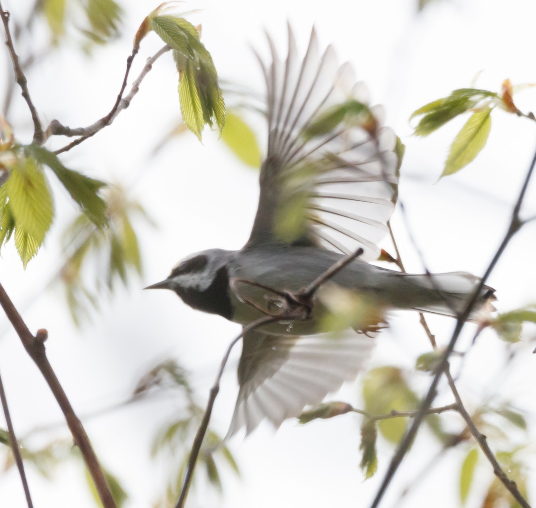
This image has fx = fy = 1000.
Input: How far from the camera would you say the tree branch at (113, 112) is in centimetres? Leave out the unit.
Output: 30.8
